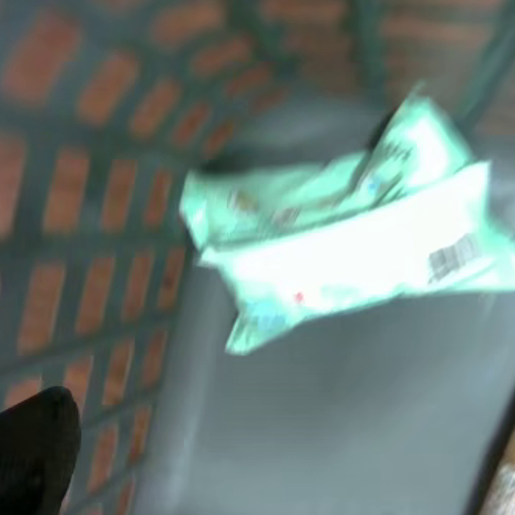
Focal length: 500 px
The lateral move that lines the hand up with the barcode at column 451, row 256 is 4.4 cm to the right.
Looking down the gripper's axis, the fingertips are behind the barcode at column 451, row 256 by 9.1 cm.
